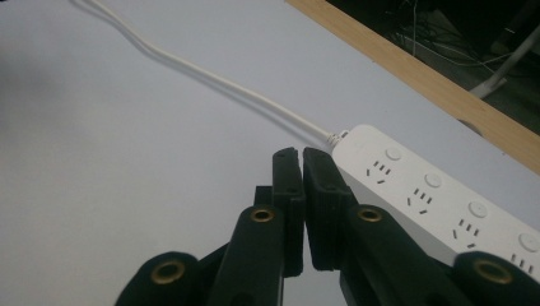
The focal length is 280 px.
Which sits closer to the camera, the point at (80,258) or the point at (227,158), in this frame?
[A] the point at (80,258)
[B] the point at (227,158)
A
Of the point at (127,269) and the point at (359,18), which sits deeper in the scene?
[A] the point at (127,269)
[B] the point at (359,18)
B
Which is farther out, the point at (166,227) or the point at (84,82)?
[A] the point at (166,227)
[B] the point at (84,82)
B
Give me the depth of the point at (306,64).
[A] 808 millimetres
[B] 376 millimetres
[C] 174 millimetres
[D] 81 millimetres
B
